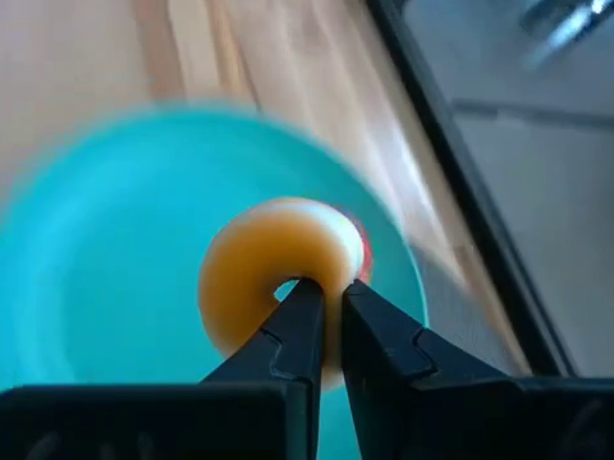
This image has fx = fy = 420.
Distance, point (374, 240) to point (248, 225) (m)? Approx. 0.14 metres
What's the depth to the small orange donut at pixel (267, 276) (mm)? Approx. 100 millimetres
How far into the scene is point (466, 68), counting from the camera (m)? Approx. 2.24 metres
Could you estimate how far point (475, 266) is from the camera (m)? Approx. 0.29 metres
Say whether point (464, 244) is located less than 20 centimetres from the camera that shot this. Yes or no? No
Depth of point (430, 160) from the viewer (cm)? Approx. 32 centimetres
